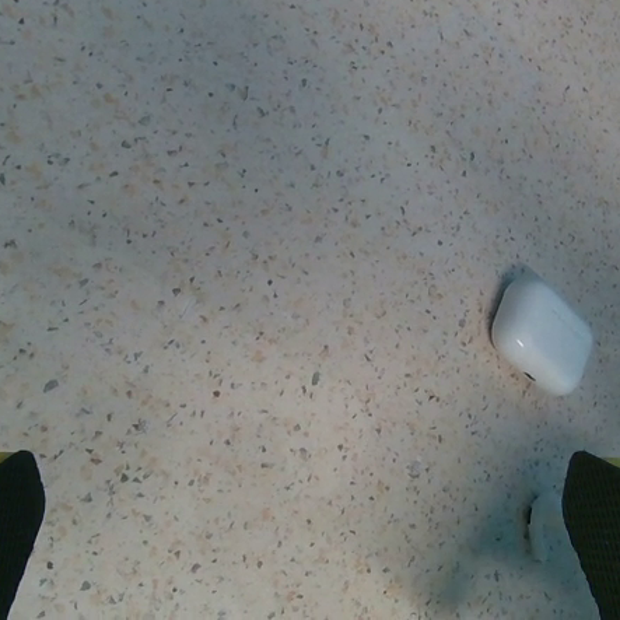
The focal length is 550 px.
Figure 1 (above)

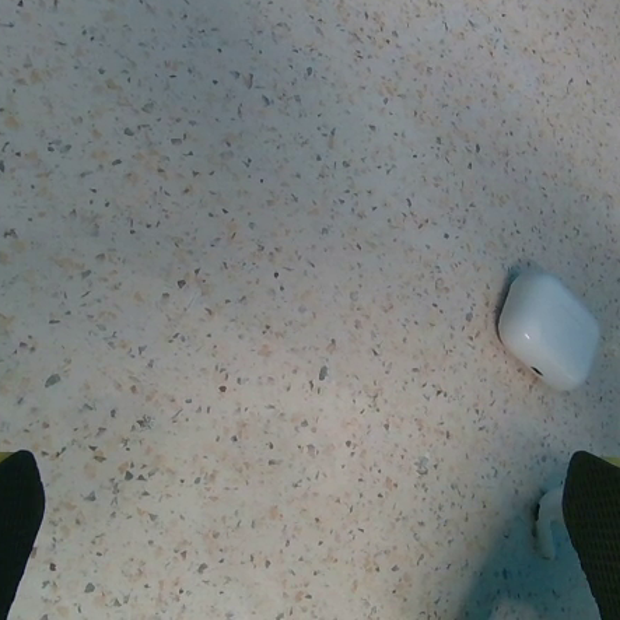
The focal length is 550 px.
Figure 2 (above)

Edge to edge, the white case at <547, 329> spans six centimetres.
